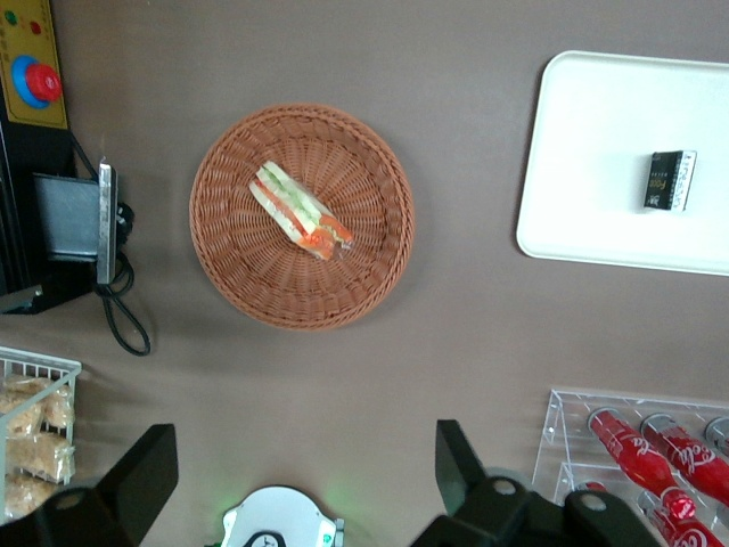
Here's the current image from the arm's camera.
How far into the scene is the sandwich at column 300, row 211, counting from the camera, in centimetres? I'd estimate 52.0 cm.
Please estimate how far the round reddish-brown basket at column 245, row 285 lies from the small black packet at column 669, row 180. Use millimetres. Just about 571 mm.
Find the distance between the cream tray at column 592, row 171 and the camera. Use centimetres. I'd estimate 59.5 cm.
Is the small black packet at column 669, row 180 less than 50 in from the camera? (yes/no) Yes.
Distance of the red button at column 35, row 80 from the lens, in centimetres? Maybe 53.6 cm.
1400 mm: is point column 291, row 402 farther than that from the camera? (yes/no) No.
